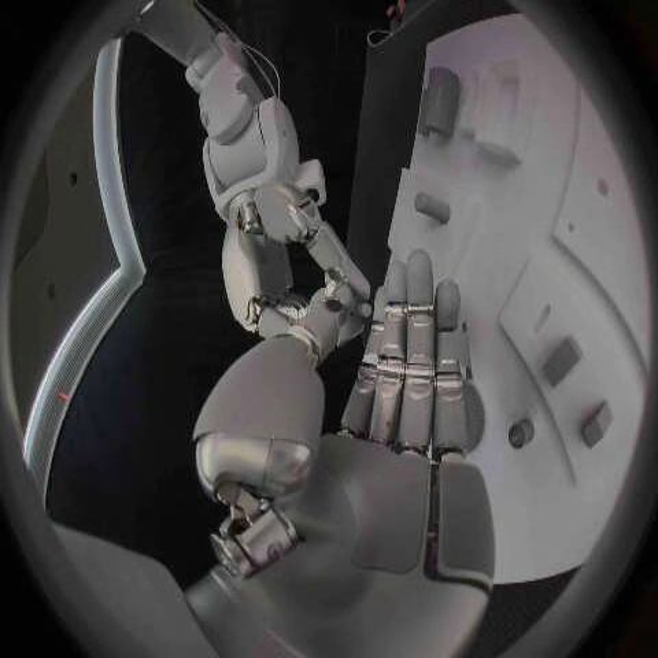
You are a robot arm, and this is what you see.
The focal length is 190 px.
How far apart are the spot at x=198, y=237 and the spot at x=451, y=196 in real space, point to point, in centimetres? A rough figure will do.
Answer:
165 centimetres.
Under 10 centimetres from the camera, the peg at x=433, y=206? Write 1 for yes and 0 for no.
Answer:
0
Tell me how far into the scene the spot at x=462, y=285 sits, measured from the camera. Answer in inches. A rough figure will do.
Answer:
6 inches.
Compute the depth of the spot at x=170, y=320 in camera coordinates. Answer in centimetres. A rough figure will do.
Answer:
100 centimetres.
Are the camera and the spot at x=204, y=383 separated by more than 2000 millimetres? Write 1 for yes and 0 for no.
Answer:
0
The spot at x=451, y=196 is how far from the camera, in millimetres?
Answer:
147 millimetres.
